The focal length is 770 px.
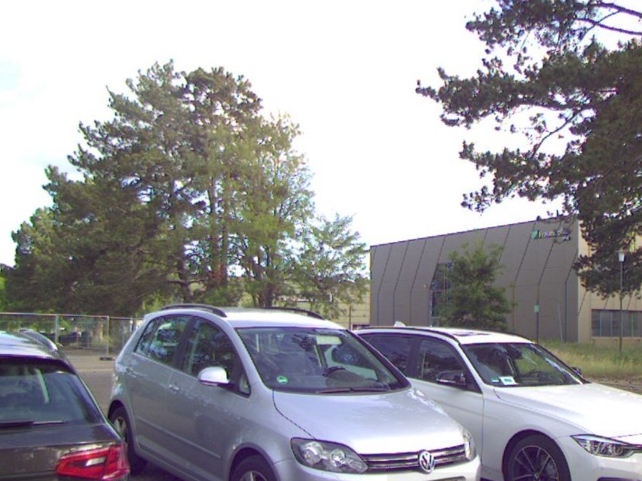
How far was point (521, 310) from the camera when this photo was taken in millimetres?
61402

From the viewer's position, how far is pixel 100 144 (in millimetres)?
50527

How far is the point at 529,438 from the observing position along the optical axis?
20.6 ft

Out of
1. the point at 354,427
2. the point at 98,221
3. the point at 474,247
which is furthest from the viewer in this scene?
the point at 98,221

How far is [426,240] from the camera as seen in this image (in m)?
72.4

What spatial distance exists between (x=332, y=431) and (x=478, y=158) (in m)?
12.5

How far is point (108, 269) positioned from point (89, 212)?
5.74 m

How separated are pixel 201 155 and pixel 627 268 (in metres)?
25.6

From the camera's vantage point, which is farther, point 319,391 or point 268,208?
point 268,208

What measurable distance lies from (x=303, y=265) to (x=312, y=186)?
4.52 m

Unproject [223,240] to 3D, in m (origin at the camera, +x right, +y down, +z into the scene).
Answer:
(-5.88, 0.06, 47.09)

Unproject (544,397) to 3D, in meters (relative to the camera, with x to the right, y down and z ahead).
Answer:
(1.89, 1.27, 6.36)

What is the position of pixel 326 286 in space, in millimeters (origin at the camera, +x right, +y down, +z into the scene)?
(337, 2724, 46668)

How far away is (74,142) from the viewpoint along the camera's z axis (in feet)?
163

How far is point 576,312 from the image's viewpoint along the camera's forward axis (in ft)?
188

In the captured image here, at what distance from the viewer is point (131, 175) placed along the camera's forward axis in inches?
2189

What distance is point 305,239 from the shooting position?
150 ft

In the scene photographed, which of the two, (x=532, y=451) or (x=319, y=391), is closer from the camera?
(x=319, y=391)

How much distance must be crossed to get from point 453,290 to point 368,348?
138 ft

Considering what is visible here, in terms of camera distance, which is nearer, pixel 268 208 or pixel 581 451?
pixel 581 451

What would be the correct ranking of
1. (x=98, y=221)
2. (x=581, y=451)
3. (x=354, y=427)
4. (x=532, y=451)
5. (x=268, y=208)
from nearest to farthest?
(x=354, y=427), (x=581, y=451), (x=532, y=451), (x=268, y=208), (x=98, y=221)

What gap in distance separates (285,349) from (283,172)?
38013mm

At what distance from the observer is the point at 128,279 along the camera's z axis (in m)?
47.9
